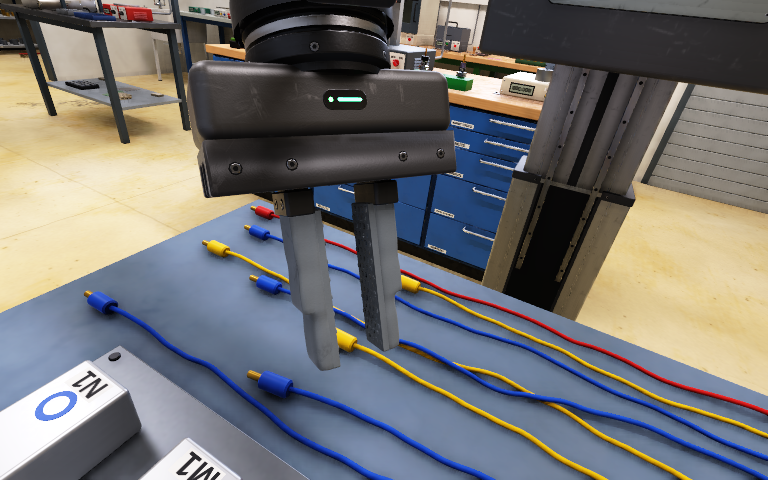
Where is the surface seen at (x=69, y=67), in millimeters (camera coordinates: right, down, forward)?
(-3881, -2129, 4694)

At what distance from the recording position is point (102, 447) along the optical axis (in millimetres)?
226

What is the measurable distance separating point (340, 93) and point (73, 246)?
2287 millimetres

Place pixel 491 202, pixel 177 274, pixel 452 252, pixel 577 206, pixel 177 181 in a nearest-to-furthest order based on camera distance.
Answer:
pixel 177 274 < pixel 577 206 < pixel 491 202 < pixel 452 252 < pixel 177 181

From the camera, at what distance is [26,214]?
6.792 ft

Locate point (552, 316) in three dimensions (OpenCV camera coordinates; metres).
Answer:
(0.181, 0.082, 0.409)

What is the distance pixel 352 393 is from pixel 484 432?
104 mm

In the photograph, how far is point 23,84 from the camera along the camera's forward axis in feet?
14.33

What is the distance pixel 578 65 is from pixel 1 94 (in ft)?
18.40

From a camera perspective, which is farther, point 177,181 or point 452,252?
point 177,181

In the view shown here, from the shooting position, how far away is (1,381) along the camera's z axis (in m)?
0.28

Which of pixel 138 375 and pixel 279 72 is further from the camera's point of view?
pixel 138 375

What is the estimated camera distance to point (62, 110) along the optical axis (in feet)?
12.11

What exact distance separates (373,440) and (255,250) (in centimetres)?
27.1

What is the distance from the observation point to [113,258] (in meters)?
1.82

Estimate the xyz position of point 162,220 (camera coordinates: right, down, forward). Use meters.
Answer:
(-1.257, -0.111, 2.158)

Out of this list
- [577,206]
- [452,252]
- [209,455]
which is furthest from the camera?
[452,252]

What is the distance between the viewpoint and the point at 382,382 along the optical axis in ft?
1.03

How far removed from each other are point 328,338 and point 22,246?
2381mm

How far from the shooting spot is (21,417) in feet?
0.68

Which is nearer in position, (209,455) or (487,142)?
(209,455)

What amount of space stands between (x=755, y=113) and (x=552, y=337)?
3953 mm

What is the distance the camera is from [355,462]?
257mm
